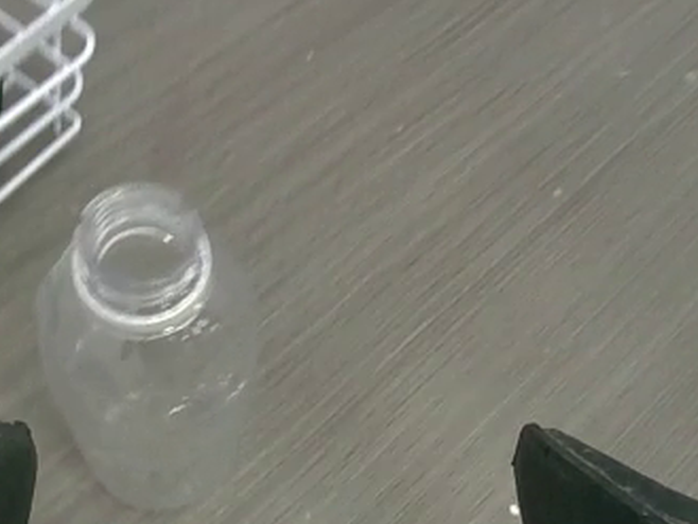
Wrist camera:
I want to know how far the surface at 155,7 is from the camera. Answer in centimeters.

Roughly 46.2 cm.

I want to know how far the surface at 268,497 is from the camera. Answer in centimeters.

Roughly 36.0 cm.

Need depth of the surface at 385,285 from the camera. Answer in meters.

Roughly 0.416 m.

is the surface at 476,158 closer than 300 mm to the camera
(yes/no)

No.

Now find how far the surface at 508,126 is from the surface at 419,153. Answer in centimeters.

Roughly 5.6 cm.

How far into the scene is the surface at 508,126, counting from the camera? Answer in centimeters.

Roughly 47.1 cm.

